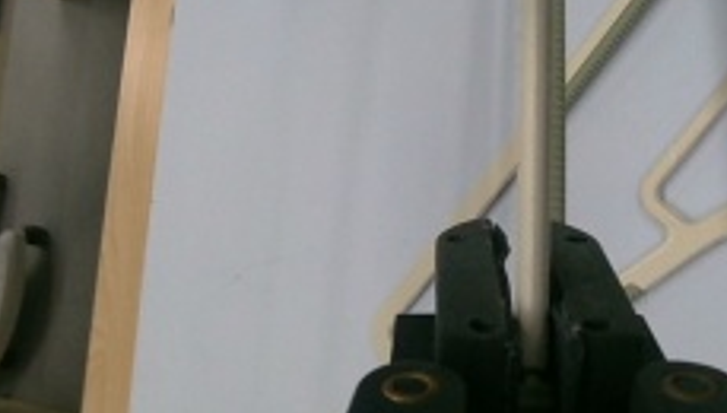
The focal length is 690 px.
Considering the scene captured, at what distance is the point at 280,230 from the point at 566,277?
30.3cm

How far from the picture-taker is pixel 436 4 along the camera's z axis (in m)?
0.338

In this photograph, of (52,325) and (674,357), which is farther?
(52,325)

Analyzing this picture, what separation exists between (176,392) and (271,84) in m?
0.193

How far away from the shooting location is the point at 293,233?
379 mm

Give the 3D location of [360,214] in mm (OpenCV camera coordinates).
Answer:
(0, 4, 349)

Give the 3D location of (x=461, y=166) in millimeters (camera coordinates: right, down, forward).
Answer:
(45, -18, 312)

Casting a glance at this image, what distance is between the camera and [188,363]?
422 millimetres

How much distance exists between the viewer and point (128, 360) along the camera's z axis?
1.620 feet

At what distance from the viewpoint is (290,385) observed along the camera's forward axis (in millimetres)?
362

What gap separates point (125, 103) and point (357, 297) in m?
0.304

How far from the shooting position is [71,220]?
1794 mm

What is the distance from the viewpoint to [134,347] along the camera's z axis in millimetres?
462

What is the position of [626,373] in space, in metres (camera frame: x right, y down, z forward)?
(0.031, 0.020, 0.077)

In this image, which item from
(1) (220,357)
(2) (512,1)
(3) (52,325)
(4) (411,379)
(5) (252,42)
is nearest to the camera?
(4) (411,379)

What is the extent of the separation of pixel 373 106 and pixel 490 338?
0.932 ft

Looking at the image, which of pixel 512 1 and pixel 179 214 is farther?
pixel 179 214

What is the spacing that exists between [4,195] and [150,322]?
71.86 inches

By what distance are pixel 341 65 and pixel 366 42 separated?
0.019 metres

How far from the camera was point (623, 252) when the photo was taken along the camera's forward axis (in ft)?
0.833

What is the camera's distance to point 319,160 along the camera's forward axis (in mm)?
375

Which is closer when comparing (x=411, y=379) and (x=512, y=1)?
(x=411, y=379)

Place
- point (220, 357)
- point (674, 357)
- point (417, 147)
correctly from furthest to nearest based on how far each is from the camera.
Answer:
point (220, 357) > point (417, 147) > point (674, 357)
